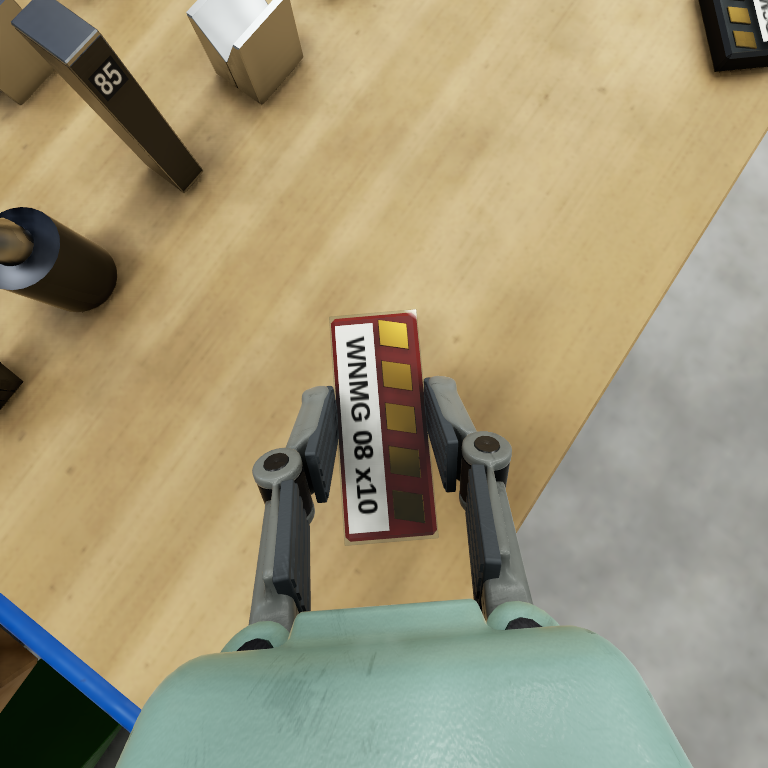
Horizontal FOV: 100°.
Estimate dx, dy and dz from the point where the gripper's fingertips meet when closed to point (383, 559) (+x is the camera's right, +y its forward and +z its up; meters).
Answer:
(0.001, 0.065, -0.093)

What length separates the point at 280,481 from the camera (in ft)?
0.311

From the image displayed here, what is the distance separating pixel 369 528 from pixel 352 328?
87mm

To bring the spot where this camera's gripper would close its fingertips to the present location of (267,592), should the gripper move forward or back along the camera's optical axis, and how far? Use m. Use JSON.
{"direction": "back", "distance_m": 0.064}

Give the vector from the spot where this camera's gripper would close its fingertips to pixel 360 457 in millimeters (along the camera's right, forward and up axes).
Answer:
(-9, 4, -16)

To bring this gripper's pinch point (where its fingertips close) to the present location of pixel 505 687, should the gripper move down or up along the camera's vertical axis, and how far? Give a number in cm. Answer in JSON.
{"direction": "down", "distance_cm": 2.3}

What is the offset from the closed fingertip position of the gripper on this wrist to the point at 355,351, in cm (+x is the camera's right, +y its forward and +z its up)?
(-1.2, 0.8, 3.1)

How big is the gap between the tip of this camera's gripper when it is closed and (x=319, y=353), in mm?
97

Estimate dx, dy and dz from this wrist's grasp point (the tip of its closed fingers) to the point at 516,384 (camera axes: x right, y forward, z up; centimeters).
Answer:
(8.8, 7.5, 1.6)

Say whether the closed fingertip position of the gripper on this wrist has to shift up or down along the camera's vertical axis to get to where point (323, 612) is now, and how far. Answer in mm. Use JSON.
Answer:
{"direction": "down", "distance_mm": 23}

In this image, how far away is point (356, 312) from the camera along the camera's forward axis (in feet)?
0.714

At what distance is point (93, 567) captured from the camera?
203 mm

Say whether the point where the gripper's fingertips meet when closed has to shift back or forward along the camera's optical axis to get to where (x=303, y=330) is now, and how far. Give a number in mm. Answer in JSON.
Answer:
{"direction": "forward", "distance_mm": 81}

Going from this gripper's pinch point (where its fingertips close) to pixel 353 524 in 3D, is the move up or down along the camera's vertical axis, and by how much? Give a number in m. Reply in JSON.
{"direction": "down", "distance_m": 0.043}

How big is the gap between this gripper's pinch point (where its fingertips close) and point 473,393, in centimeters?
9.6

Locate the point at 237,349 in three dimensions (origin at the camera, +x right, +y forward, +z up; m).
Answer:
(-0.098, 0.216, 0.023)

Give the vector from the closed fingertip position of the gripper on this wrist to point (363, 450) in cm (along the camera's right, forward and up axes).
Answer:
(-0.8, 0.4, -1.3)

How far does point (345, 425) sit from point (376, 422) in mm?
14

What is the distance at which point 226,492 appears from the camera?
0.206 meters
